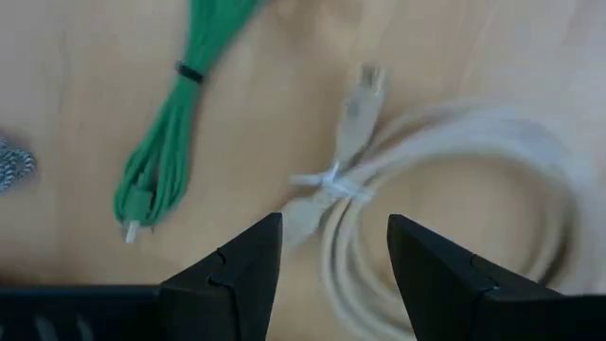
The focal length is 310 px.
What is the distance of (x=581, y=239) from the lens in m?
0.173

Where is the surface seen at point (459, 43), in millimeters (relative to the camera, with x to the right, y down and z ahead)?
(75, -63, 148)

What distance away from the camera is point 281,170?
16.6 centimetres

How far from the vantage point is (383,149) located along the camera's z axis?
15.9 cm

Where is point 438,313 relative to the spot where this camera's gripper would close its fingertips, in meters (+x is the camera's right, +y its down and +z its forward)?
(0.022, 0.014, -0.037)

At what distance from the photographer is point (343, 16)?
5.75 inches

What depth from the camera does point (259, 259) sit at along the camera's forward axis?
0.074m

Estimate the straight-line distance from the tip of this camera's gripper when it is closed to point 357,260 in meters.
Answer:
0.079

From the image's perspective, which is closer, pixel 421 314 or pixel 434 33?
pixel 421 314

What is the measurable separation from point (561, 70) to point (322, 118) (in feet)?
0.396

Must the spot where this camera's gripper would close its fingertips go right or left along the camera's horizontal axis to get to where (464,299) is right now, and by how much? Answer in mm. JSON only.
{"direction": "right", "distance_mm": 22}

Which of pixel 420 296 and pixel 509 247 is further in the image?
pixel 509 247

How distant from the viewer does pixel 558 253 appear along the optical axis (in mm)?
175

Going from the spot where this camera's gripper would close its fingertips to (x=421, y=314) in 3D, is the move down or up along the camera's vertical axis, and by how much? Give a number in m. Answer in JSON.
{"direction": "down", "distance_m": 0.018}

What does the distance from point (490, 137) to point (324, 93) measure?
0.090 meters

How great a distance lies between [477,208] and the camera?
169 mm

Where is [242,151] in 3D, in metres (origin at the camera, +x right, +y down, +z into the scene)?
(-0.034, -0.012, 0.164)

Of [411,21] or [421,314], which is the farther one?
[411,21]

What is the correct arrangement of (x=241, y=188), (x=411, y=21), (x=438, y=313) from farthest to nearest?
1. (x=241, y=188)
2. (x=411, y=21)
3. (x=438, y=313)

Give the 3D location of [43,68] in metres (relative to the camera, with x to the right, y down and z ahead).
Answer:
(-0.135, -0.054, 0.156)

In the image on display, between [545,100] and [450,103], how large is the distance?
4.8 cm

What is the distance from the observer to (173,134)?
15.6 centimetres

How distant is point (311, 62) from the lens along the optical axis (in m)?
0.152

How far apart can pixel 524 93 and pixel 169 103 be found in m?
0.180

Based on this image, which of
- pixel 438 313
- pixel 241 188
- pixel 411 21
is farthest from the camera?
pixel 241 188

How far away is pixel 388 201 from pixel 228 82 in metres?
0.106

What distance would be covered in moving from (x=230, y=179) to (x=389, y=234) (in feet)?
0.317
